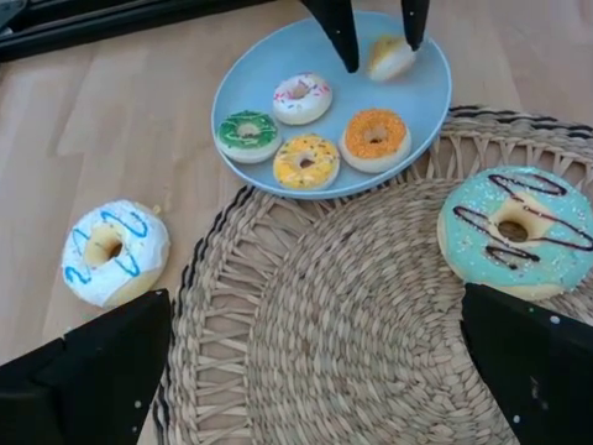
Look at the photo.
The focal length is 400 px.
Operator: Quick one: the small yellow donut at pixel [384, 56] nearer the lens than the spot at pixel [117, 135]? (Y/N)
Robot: Y
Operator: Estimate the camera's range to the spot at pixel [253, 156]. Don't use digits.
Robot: twenty-nine centimetres
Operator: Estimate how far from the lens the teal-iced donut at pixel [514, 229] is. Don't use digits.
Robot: twenty-five centimetres
